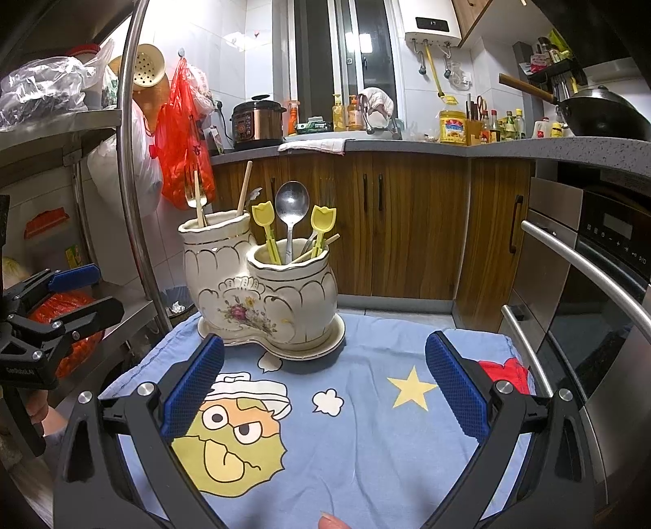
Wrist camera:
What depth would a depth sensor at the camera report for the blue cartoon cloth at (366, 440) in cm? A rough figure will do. 17 cm
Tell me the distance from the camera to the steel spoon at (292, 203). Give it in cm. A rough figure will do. 28 cm
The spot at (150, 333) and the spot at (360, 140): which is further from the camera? the spot at (360, 140)
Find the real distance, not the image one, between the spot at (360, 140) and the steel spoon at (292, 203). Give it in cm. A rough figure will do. 75 cm
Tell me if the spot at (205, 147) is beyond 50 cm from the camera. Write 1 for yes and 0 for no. 1
